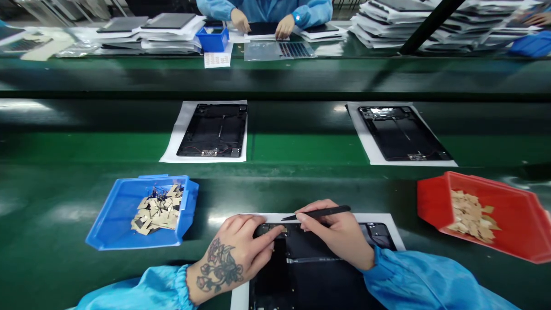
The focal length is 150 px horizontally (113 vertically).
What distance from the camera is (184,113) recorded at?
412 mm

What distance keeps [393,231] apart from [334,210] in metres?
0.155

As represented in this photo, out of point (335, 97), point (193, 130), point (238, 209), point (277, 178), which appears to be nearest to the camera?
point (238, 209)

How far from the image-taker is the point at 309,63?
79.9 cm

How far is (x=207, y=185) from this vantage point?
0.298 m

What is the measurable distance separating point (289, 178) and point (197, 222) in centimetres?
21.2

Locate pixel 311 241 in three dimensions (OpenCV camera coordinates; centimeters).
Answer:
(6.0, 19.7, 25.4)

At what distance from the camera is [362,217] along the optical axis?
28.7cm

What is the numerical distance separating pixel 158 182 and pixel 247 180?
0.624 ft

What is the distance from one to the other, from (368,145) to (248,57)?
0.638 meters

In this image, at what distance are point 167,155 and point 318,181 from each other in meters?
0.362

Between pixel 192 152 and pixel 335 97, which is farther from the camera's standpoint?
pixel 335 97

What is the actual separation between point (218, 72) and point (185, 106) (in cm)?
44.4

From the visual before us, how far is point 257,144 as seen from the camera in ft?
1.247

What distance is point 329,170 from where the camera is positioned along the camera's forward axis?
1.119 feet

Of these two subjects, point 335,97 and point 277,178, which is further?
point 335,97

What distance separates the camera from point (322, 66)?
807mm

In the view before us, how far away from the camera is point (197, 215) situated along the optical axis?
26.4 centimetres

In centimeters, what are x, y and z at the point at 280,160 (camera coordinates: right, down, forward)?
(1.2, 1.7, 35.2)

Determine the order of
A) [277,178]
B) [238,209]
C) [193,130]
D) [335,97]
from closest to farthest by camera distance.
[238,209]
[277,178]
[193,130]
[335,97]

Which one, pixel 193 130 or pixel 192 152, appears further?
pixel 193 130

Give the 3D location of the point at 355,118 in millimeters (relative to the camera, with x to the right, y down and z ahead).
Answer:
(231, -142, 447)

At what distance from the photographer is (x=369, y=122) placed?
441mm
